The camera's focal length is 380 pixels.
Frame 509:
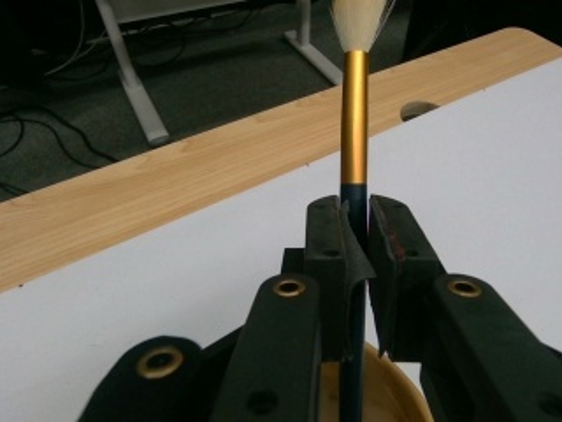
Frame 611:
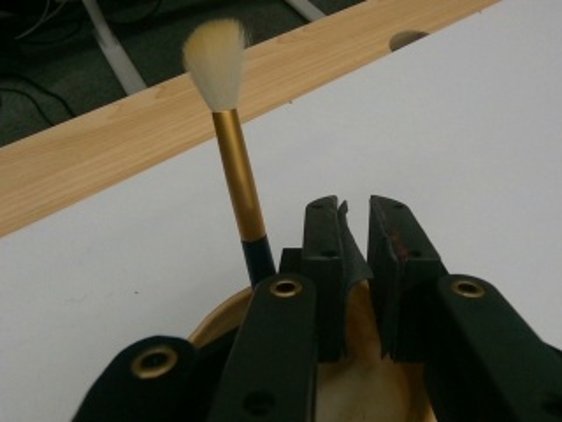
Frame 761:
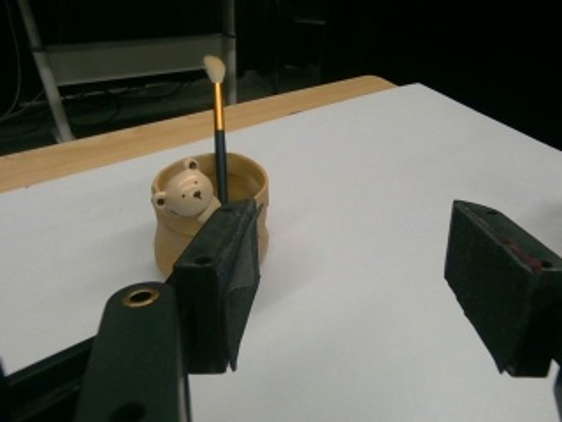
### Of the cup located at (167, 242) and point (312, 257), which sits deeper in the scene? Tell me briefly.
Probably point (312, 257).

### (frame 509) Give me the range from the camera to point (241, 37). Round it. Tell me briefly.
182 cm or so.

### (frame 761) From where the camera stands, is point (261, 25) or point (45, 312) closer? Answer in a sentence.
Point (45, 312) is closer.

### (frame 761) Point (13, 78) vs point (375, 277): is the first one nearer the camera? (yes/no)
No

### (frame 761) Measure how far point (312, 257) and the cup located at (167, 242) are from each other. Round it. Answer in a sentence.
The distance is about 12 cm.

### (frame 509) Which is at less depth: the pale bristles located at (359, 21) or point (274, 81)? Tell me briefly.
Closer: the pale bristles located at (359, 21)

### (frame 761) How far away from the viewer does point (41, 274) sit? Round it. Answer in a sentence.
It's about 29 cm away.

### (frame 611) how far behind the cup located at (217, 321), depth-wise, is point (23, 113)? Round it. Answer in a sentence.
Point (23, 113) is 125 cm farther back.

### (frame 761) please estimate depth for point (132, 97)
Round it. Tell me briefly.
Maybe 206 cm.

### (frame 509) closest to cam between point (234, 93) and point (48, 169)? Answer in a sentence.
Point (48, 169) is closer to the camera.

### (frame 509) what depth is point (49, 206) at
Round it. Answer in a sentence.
It's about 31 cm away.

